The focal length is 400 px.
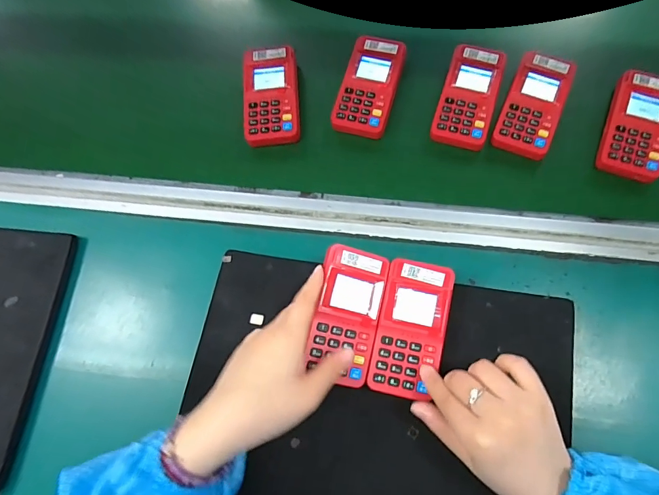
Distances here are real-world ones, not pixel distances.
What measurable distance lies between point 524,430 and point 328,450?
17.5 centimetres

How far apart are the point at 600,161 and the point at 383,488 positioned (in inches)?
15.36

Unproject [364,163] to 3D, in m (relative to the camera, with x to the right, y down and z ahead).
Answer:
(0.044, -0.100, 0.470)

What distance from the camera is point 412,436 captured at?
1.138ft

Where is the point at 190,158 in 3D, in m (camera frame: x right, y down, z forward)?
(-0.318, -0.207, 0.963)

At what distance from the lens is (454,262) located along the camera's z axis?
1.294ft

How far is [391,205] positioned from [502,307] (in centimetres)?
15.6

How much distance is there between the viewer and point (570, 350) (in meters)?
0.346

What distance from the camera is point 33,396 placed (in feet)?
1.374

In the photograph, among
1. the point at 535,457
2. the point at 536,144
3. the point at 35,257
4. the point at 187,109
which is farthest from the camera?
the point at 187,109

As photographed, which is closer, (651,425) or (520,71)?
(651,425)

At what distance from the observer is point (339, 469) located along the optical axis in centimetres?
35.2

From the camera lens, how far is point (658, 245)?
1.200ft

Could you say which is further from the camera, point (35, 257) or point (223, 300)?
point (35, 257)

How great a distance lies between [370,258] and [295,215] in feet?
0.356

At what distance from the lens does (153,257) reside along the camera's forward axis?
0.444 m

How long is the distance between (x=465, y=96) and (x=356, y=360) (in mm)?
310

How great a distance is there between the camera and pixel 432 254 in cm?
40.1

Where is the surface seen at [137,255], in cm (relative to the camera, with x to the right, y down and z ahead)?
(-20.1, 0.8, 44.6)

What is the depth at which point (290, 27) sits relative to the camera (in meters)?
0.782

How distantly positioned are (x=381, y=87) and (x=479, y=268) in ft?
0.760

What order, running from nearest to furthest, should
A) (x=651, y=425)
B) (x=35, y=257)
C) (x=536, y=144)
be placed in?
(x=651, y=425)
(x=536, y=144)
(x=35, y=257)

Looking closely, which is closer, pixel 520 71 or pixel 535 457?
pixel 535 457
